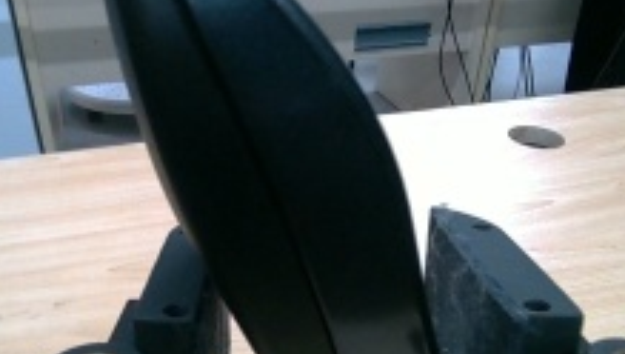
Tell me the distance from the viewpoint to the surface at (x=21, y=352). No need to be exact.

Roughly 31 centimetres.

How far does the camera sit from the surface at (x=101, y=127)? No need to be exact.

Roughly 197 centimetres.

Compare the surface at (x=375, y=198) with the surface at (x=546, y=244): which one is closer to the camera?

The surface at (x=375, y=198).

